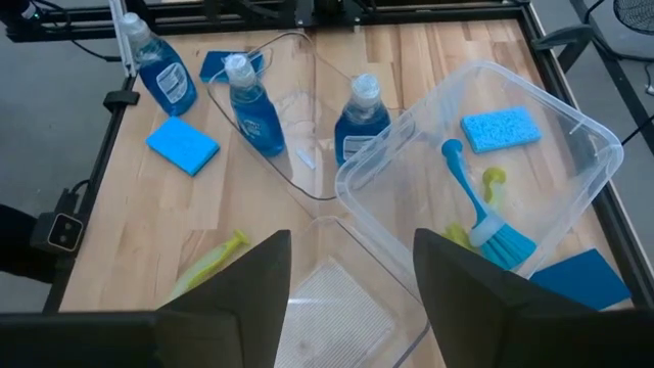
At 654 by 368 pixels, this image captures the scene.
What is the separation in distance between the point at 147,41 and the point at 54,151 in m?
1.551

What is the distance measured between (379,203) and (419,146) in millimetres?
118

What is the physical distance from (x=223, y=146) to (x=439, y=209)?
0.344 m

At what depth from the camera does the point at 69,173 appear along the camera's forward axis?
1529 mm

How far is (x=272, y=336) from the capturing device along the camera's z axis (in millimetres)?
80

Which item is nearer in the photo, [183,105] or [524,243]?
[524,243]

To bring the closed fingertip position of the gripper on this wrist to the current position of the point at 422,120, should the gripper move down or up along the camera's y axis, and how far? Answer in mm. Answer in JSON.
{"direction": "up", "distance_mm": 97}

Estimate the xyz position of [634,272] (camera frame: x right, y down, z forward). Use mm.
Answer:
(376, 103, 399)

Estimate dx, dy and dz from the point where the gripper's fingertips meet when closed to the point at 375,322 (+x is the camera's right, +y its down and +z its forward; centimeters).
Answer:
(5.2, 14.6, 29.4)

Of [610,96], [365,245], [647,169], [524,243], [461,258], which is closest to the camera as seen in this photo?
[461,258]

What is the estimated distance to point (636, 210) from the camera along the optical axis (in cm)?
130.6

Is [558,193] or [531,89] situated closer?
[531,89]

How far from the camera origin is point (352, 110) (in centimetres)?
38.2

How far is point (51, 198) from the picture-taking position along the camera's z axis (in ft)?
4.838

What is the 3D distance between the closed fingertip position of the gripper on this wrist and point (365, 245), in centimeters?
34.7

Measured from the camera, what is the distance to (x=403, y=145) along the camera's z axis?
39.5cm

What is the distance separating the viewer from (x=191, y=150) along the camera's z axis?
515 millimetres

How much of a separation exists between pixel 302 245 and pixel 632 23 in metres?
2.145

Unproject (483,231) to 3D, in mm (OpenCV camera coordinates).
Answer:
(137, 38, 284)

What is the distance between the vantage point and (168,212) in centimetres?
48.4

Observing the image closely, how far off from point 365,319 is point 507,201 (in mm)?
259

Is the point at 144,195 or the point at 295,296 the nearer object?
the point at 295,296

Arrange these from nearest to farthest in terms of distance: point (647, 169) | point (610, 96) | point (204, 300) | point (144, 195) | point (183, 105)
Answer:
point (204, 300) < point (144, 195) < point (183, 105) < point (647, 169) < point (610, 96)

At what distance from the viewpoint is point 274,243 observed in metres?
0.092

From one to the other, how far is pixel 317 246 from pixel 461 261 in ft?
1.240

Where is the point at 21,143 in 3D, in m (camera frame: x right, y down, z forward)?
(-1.491, -0.214, 1.627)

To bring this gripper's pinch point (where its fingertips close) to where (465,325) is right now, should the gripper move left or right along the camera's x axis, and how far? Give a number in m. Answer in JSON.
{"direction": "right", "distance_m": 0.022}
